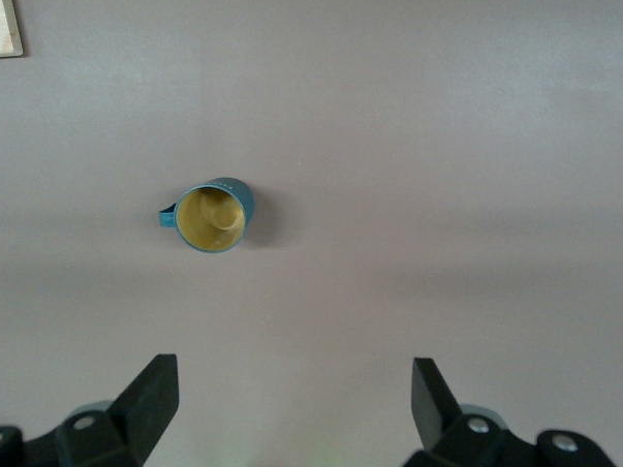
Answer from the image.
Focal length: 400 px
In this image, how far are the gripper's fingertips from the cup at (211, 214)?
approx. 41.3 cm
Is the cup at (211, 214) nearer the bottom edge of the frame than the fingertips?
no
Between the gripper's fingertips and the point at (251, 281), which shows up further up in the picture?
the point at (251, 281)
